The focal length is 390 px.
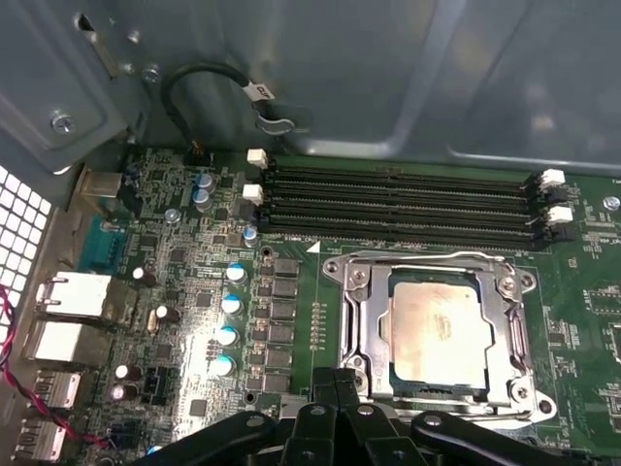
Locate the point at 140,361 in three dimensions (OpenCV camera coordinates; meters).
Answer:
(-0.074, 0.055, 0.168)

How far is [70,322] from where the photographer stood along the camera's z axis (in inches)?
5.85

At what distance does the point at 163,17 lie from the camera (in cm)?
13.9

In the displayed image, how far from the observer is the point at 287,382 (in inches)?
6.49

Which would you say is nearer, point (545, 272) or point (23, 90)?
point (23, 90)

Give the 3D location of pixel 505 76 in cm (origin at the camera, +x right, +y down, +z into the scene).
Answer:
(7.9, -6.4, 15.2)

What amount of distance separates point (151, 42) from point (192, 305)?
0.11 m

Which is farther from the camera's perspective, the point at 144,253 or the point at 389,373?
the point at 144,253

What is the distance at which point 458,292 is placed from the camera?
0.17 metres

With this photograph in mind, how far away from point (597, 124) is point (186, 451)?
20.8 centimetres

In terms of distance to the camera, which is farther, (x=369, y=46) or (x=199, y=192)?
(x=199, y=192)

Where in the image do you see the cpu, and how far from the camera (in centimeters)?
(440, 329), 16.8 centimeters

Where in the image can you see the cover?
(509, 325)

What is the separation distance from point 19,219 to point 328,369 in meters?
0.13

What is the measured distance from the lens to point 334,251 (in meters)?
0.19

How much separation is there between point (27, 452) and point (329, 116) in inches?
7.29

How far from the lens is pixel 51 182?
15.3 centimetres

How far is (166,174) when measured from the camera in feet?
0.67

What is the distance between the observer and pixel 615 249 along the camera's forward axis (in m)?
0.19
